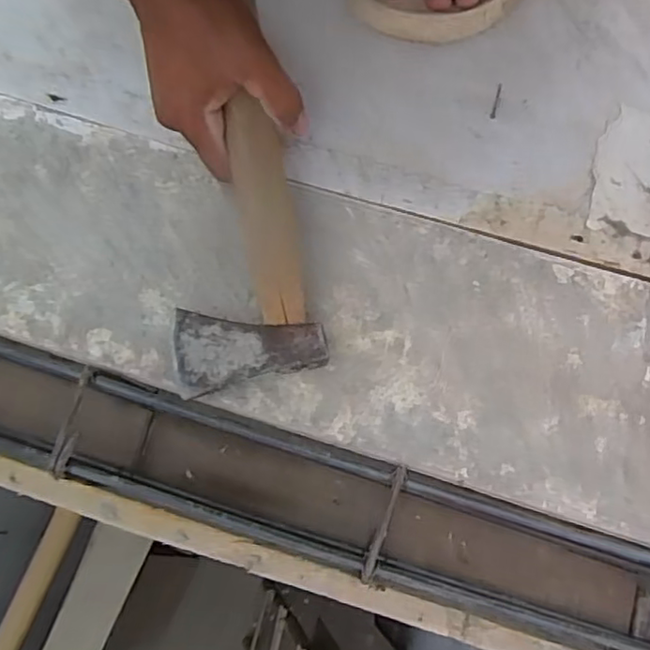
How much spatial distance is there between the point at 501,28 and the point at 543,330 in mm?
250

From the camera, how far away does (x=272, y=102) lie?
433mm

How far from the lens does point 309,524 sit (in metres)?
0.47

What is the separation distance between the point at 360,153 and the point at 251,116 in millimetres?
88

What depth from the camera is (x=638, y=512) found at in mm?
374

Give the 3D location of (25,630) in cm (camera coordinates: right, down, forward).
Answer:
(-82.9, 85.2, 177.0)

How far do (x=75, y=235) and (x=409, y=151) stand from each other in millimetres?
248

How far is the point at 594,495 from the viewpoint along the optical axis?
381 millimetres

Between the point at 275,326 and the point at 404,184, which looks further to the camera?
the point at 404,184

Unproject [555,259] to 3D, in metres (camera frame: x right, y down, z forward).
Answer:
(0.163, -0.046, 0.437)

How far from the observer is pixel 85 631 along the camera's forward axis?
1.65m

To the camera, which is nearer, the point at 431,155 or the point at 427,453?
the point at 427,453

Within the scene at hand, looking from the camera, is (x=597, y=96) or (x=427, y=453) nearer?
(x=427, y=453)

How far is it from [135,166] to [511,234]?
0.913 feet

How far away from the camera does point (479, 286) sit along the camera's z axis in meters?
0.44

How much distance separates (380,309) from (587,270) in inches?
5.84

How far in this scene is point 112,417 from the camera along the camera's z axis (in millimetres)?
485

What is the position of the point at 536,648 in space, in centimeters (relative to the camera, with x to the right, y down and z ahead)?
(13.0, 19.9, 36.6)

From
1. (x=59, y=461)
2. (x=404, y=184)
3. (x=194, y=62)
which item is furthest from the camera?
(x=404, y=184)

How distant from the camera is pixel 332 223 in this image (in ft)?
1.52

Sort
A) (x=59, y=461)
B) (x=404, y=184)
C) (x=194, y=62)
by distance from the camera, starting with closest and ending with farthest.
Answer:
1. (x=59, y=461)
2. (x=194, y=62)
3. (x=404, y=184)

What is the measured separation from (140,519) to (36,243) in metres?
0.21

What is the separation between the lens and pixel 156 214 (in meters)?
0.47
